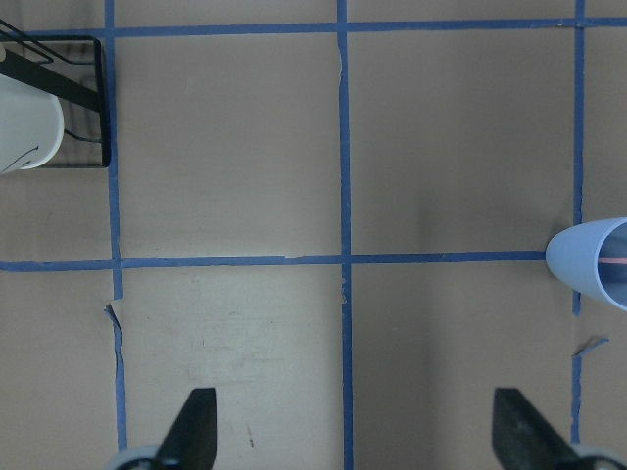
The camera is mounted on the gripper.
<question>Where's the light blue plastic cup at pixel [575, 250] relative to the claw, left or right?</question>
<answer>Right.</answer>
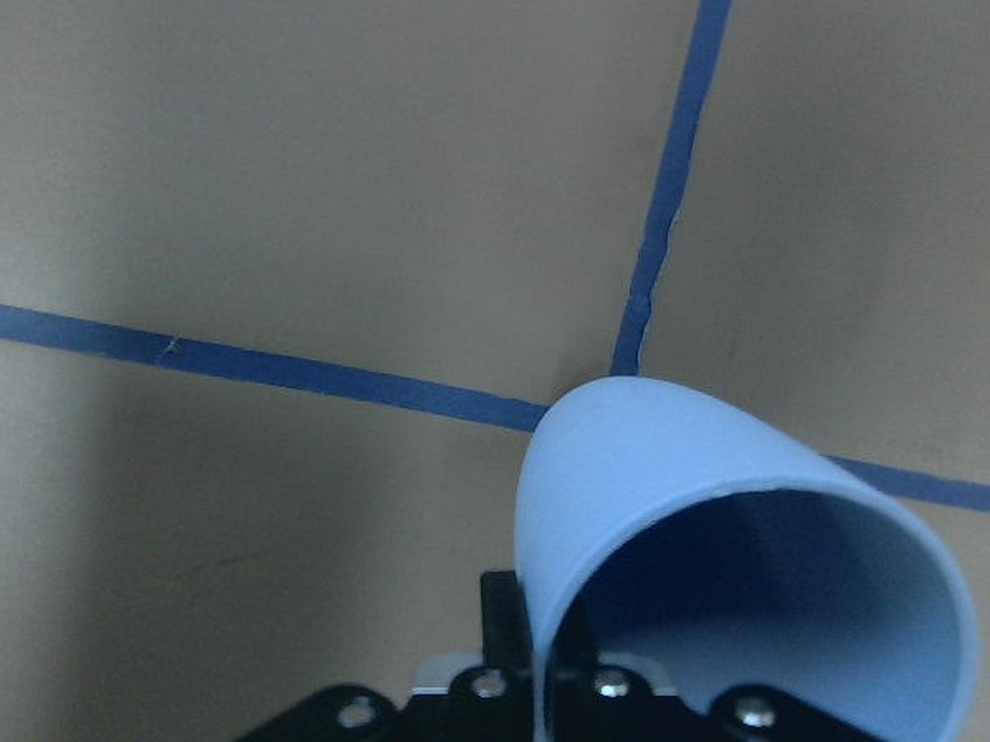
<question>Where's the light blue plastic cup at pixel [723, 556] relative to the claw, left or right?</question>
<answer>Right.</answer>
